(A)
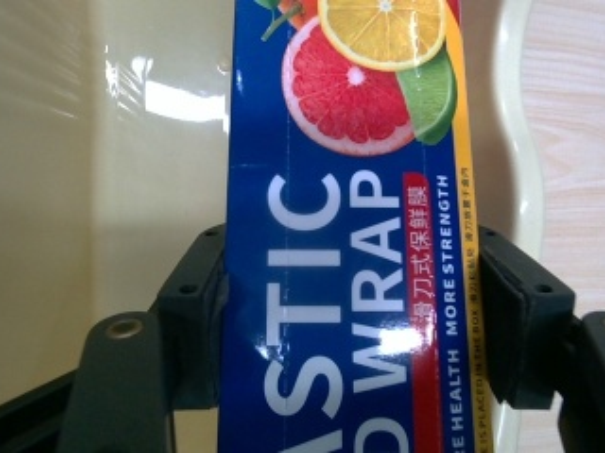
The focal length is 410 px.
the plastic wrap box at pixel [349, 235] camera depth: 3.3 in
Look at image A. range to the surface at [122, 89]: 8.6 in
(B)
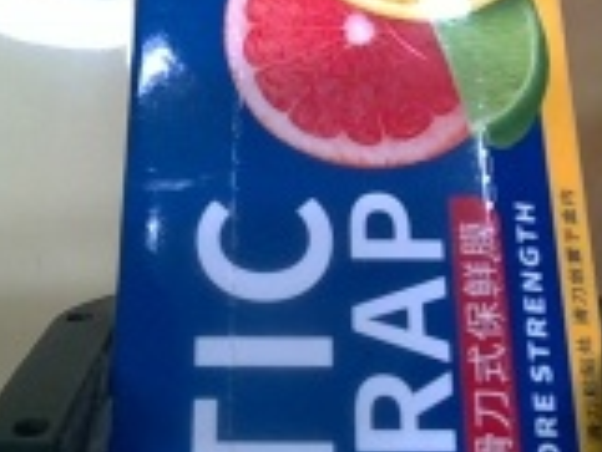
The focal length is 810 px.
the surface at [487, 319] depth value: 3.3 in
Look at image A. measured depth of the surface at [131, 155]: 8.8 in
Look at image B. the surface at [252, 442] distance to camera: 3.1 in
